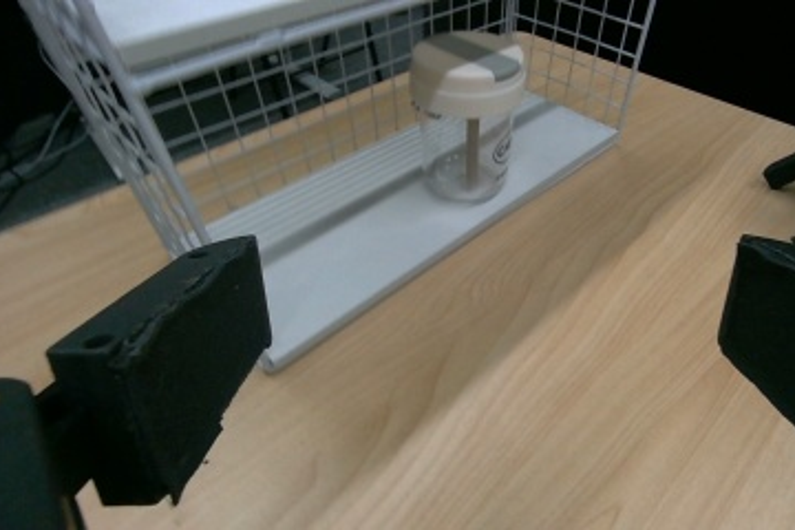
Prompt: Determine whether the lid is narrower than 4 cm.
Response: no

